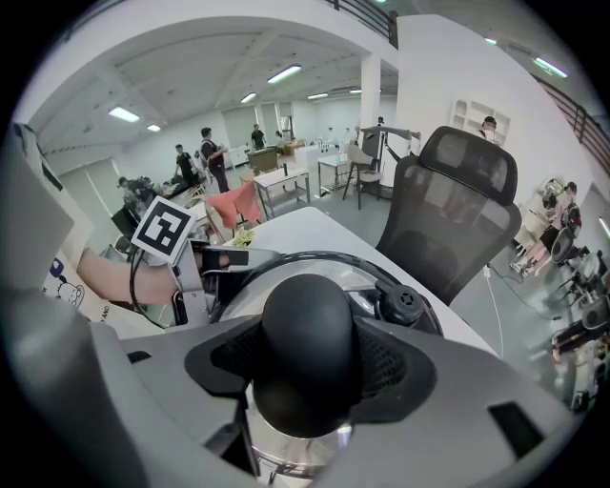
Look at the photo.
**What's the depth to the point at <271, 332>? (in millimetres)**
76

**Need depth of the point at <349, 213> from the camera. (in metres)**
1.981

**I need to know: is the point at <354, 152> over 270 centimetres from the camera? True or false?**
false

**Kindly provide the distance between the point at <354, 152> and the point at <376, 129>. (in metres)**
0.510

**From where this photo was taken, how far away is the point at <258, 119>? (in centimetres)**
466.5

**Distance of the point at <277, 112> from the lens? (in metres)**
4.866

